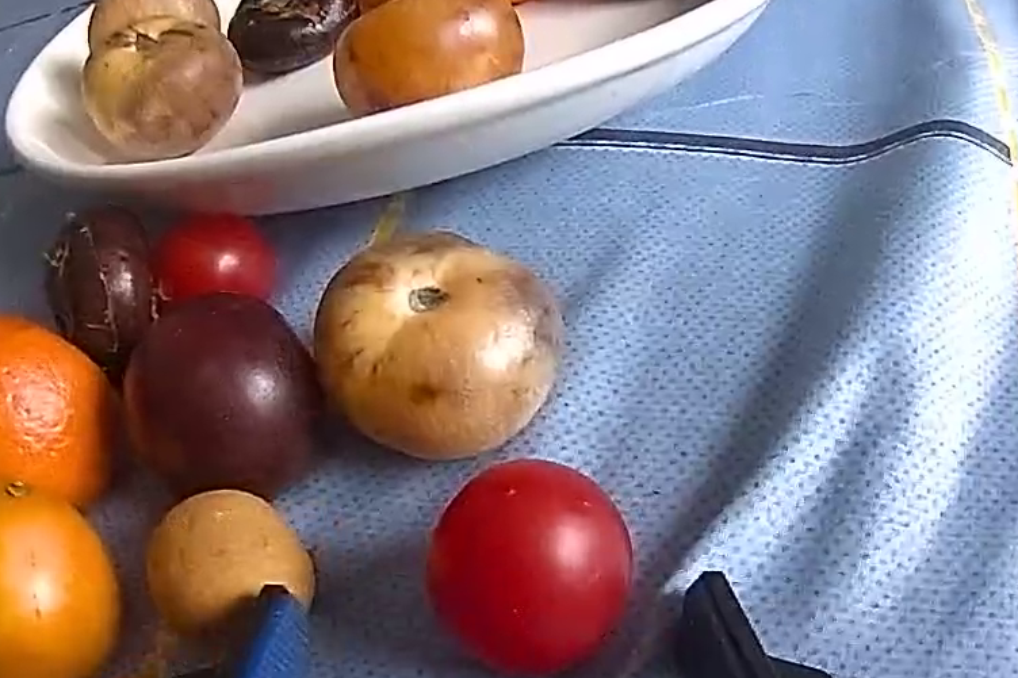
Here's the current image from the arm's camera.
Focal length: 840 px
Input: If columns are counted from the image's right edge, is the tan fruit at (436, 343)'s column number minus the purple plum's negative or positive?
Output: negative
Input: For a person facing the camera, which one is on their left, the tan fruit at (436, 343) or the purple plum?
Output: the tan fruit
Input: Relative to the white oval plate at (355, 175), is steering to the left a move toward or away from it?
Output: toward
